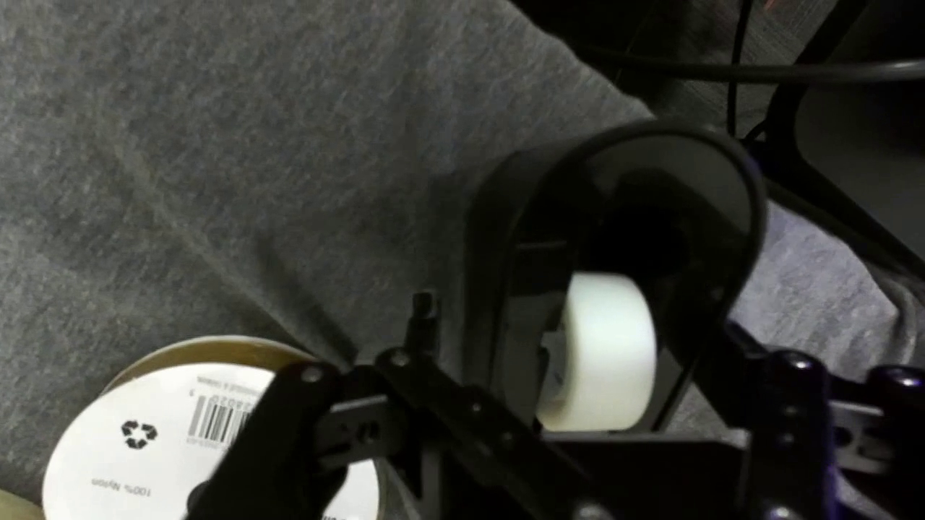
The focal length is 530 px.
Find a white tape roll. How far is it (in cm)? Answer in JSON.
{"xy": [611, 354], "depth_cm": 13.8}
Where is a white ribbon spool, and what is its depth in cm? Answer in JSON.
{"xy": [160, 433], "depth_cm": 16.0}
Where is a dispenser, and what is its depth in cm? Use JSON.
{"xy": [498, 210], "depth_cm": 14.7}
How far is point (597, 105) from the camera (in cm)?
17.8
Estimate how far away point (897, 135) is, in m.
0.199
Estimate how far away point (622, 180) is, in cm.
13.1
